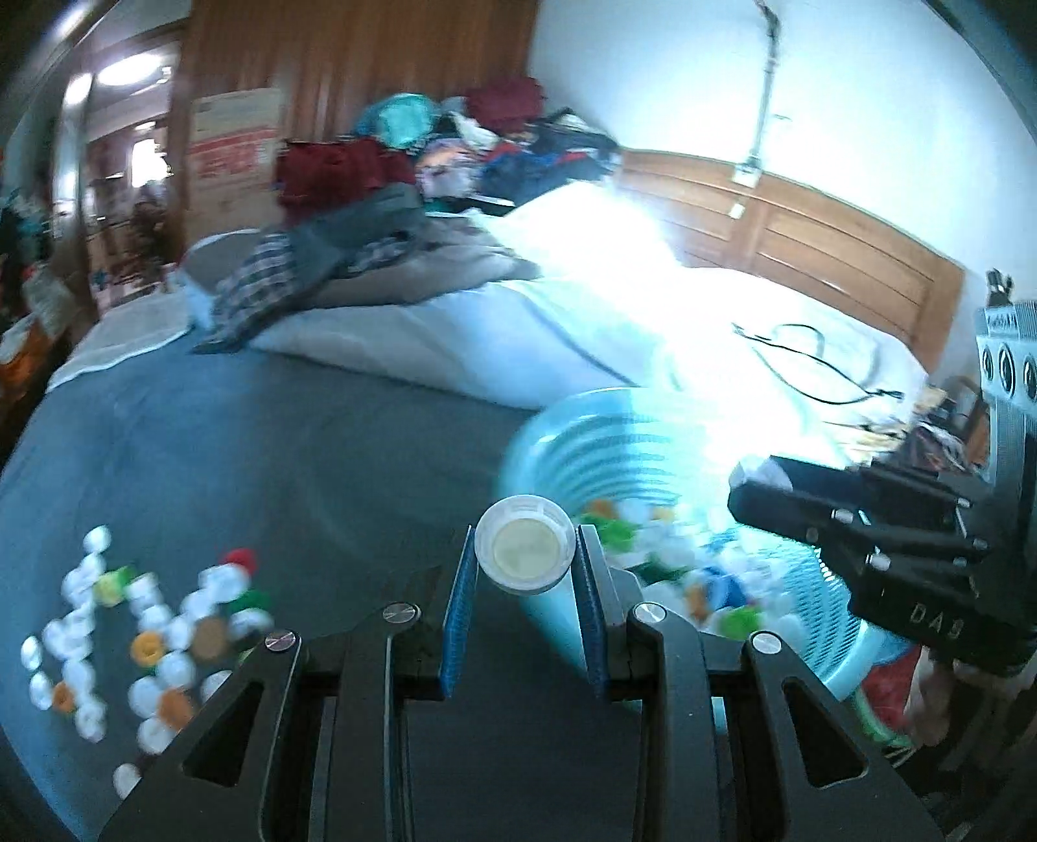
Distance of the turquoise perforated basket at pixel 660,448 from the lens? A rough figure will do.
I'd estimate 42 centimeters.
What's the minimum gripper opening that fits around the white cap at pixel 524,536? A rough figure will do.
Roughly 3 centimeters.
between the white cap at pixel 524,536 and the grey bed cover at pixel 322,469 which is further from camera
Looks like the grey bed cover.
